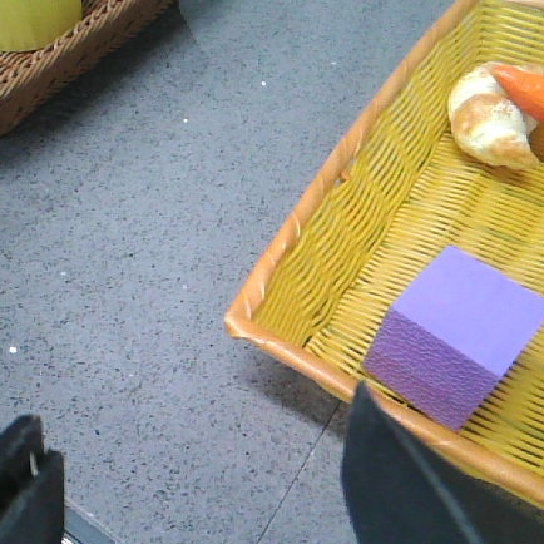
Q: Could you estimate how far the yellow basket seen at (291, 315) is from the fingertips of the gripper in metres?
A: 0.236
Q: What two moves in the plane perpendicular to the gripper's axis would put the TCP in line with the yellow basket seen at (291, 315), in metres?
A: 0.054 to the right; 0.065 down
